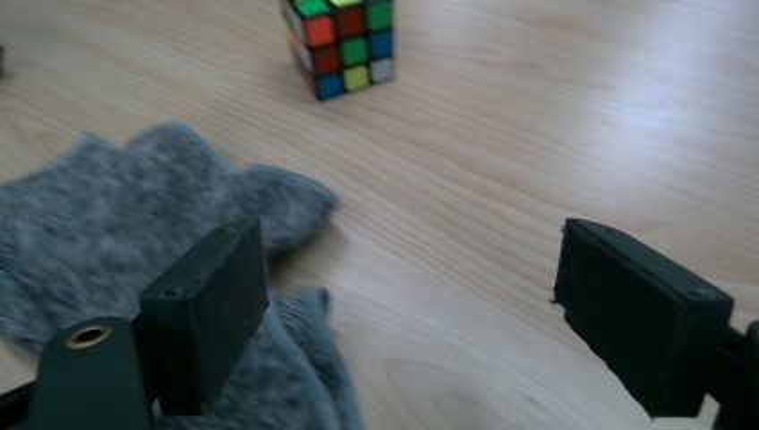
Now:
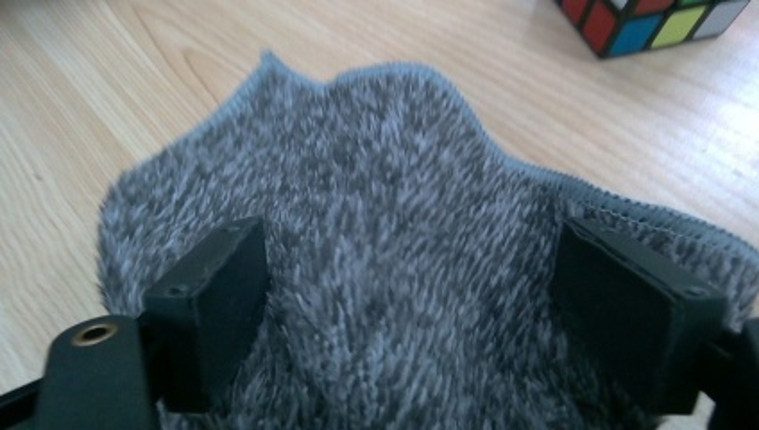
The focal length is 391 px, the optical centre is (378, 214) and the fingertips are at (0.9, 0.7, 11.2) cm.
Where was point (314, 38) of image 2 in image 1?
[135, 113]
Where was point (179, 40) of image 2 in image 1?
[35, 126]
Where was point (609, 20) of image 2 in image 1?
[311, 78]
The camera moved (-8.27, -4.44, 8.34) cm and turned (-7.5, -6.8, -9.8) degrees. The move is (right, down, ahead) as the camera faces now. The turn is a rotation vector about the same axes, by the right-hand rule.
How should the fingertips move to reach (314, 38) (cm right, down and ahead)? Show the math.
In image 1: (135, 113)
Lens distortion: small
Without the rotation = (135, 113) rotated by (7.5, 6.8, 9.8) degrees = (209, 28)
Shift in x = 209 − 314 = -105 px
Pixels from centre = 209 − 378 = -169 px
Depth = (focal length × move right − pixels from centre × move ahead) ÷ shift = (391 × (-8.27) − (-169) × 8.34) ÷ (-105) = (-3233.57 − (-1409.46)) ÷ (-105) = -1824.11 ÷ (-105) = 17.4 cm
Right of the camera = (x − centre x) × depth ÷ focal length = (314 − 378) × 17.4 ÷ 391 = -2.8 cm
Down from the camera = (y − centre y) × depth ÷ focal length = (38 − 214) × 17.4 ÷ 391 = -7.8 cm
From the fingertips = (right, down, depth) − fingertips = (-2.8, -7.8, 17.4) − (0.9, 0.7, 11.2) = (-3.7, -8.5, 6.2) cm
Would the fingertips close on that exact spot? no
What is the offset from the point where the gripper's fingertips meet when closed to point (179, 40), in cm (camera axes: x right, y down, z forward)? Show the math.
In image 1: (35, 126)
Lens distortion: small
Without the rotation = (35, 126) rotated by (7.5, 6.8, 9.8) degrees = (119, 29)
Shift in x = 119 − 179 = -60 px
Pixels from centre = 119 − 378 = -259 px
Depth = (focal length × move right − pixels from centre × move ahead) ÷ shift = (391 × (-8.27) − (-259) × 8.34) ÷ (-60) = (-3233.57 − (-2160.06)) ÷ (-60) = -1073.51 ÷ (-60) = 17.9 cm
Right of the camera ≈ -9.3 cm
Down from the camera ≈ -8.0 cm
From the fingertips = (right, down, depth) − fingertips = (-9.3, -8.0, 17.9) − (0.9, 0.7, 11.2) = (-10.2, -8.7, 6.7) cm
Would the fingertips close on that exact spot? no
